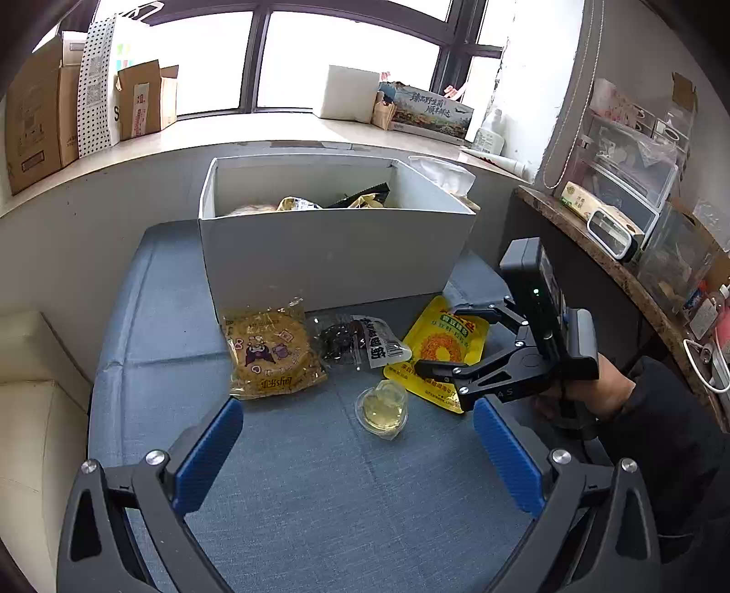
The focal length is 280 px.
Depth reading at point (269, 541), in centimeters? Round it.
14cm
Depth reading at point (216, 140), in centimeters? Round it.
35cm
Depth reading at point (409, 216), in centimeters? Round it.
26cm
Depth reading at point (466, 329), in centimeters? Round it.
30cm
